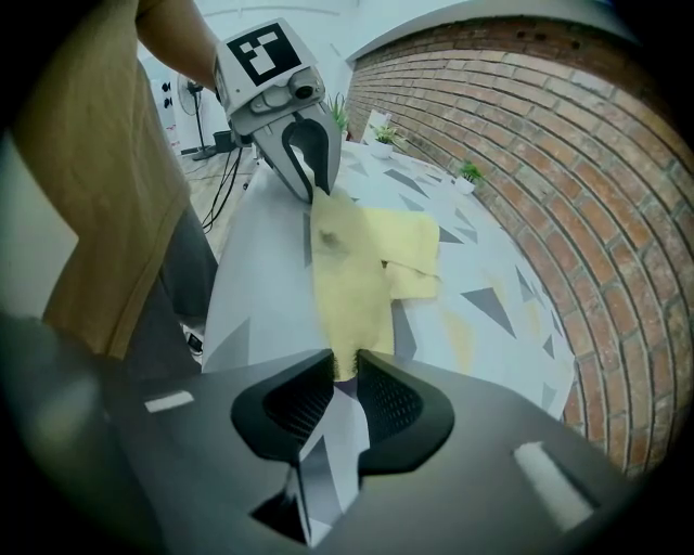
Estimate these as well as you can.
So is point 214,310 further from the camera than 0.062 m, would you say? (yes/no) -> yes
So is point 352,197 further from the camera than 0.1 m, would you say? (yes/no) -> yes
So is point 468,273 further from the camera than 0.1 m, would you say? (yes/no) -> yes
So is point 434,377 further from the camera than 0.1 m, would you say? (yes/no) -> no
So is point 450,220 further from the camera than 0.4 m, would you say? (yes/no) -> no
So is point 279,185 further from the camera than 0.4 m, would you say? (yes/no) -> no
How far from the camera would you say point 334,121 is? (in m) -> 0.149
